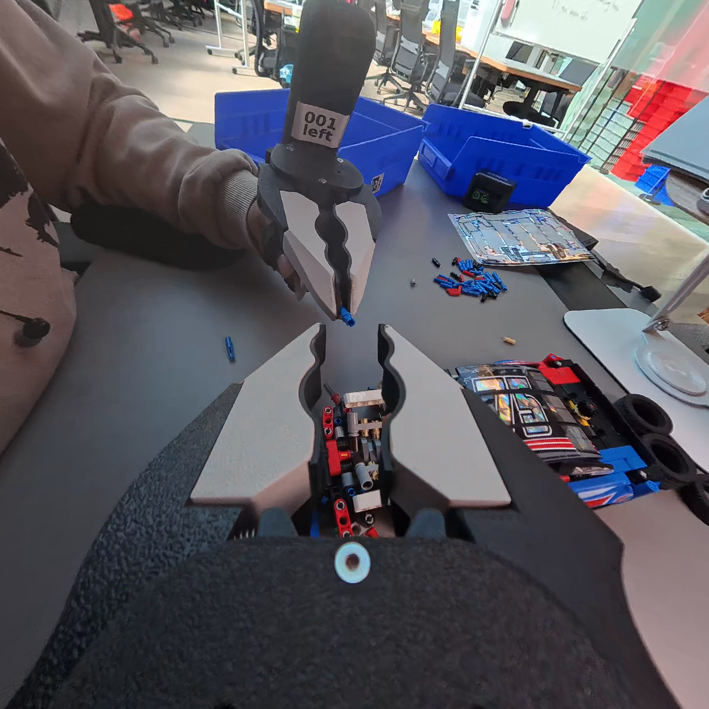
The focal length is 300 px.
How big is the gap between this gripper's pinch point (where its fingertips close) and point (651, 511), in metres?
0.292

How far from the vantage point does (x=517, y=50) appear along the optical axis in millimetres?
3155

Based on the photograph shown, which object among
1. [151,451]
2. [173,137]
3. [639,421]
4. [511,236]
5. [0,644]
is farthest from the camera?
[511,236]

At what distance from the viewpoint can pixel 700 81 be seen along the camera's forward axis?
3042mm

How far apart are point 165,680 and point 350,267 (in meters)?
0.176

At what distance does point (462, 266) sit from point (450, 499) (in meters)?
0.417

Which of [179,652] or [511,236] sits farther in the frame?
[511,236]

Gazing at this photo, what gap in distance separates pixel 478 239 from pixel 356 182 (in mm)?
333

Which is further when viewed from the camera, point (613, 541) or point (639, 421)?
point (639, 421)

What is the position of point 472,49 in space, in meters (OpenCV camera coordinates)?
(1.130, -2.919, 2.848)

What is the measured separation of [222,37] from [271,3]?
3448mm

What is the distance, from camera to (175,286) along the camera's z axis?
30.5cm

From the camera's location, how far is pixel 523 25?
81.84 inches

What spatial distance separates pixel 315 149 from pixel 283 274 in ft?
0.349

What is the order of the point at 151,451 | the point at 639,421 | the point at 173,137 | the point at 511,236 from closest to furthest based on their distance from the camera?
the point at 151,451 < the point at 639,421 < the point at 173,137 < the point at 511,236

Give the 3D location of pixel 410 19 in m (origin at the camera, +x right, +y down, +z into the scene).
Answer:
(0.626, -3.751, 3.329)

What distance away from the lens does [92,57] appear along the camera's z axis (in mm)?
282

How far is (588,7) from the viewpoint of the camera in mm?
1999

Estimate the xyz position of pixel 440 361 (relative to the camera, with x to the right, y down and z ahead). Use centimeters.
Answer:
(8.8, 0.7, 30.6)

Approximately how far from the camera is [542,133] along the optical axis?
68.2 cm

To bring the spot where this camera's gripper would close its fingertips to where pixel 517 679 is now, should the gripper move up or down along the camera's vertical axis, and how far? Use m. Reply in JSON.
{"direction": "down", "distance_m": 0.057}

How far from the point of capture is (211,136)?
567mm

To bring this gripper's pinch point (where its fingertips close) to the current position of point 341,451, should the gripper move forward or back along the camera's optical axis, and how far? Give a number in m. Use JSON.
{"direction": "forward", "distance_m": 0.052}

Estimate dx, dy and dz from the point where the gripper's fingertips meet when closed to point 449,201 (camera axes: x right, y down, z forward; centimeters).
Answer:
(18.4, -28.3, 42.5)

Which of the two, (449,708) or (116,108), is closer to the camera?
(449,708)

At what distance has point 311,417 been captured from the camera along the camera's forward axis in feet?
0.271

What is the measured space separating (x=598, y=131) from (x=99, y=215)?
5966mm
